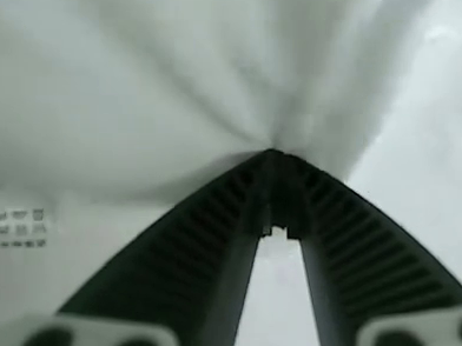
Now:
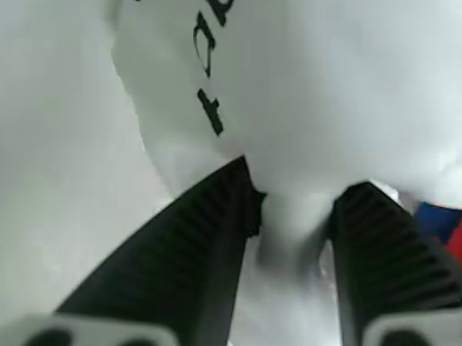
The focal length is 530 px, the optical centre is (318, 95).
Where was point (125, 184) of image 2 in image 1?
[192, 136]
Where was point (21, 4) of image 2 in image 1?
out of view
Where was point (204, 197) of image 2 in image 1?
on the gripper
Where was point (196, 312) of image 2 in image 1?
on the gripper
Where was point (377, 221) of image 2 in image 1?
on the gripper
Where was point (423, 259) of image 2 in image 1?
on the gripper
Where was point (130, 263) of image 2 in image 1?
on the gripper
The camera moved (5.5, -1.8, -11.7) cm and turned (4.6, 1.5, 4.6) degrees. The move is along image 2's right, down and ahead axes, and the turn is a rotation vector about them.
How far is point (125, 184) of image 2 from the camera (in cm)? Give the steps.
In image 1: (192, 136)
Lens distortion: small
With the camera's turn undone = (192, 136) rotated by (-4.6, -1.5, -4.6) degrees = (181, 190)
Parallax in x = 181 - 125 = 56 px
Pixels from centre = 181 - 318 = -137 px
Depth = (focal length * move right - pixels from centre * move ahead) / parallax = (530 * 5.5 - (-137) * (-11.7)) / 56 = (2915 - 1602.9) / 56 = 1312.1 / 56 = 23.4 cm
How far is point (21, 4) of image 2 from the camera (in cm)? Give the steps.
In image 1: out of view, so can't triangulate
Estimated depth: about 21.9 cm
